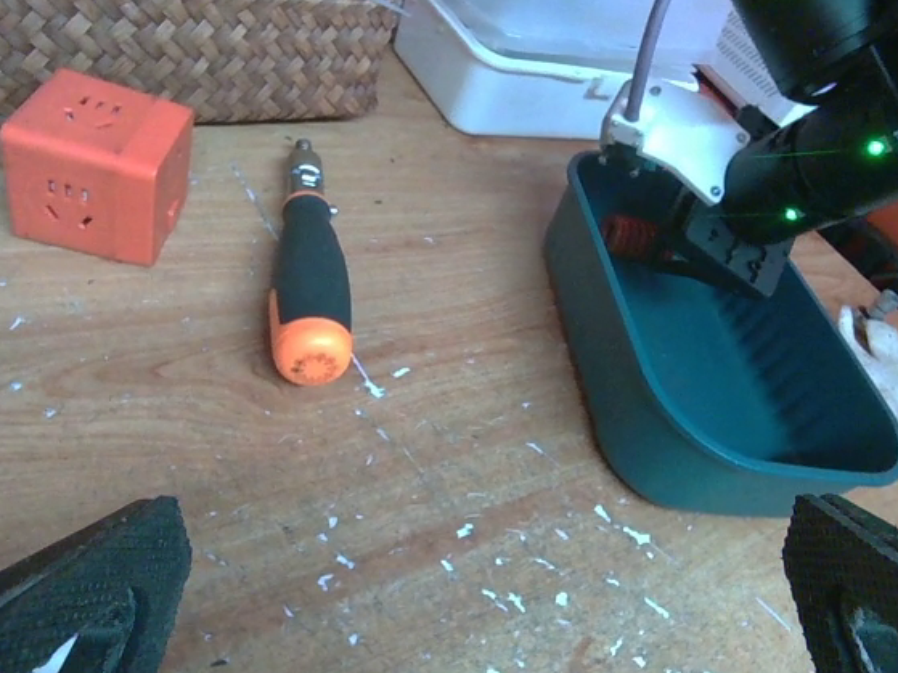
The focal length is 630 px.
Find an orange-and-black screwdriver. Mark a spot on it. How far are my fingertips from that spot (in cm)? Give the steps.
Where the fingertips would meet: at (484, 526), depth ≈ 9.5 cm
Orange-and-black screwdriver: at (310, 297), depth ≈ 27.5 cm
Forward = object depth - fingertip depth = 27.5 - 9.5 = 18.0 cm
Right of the fingertips ≈ -7.5 cm
Down from the fingertips ≈ -3.7 cm
Distance = sqrt(forward^2 + right^2 + down^2) = sqrt(18.0^2 + (-7.5)^2 + (-3.7)^2) = 19.8 cm
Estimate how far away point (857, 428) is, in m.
0.345
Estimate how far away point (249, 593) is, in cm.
22.0
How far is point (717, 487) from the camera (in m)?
0.287
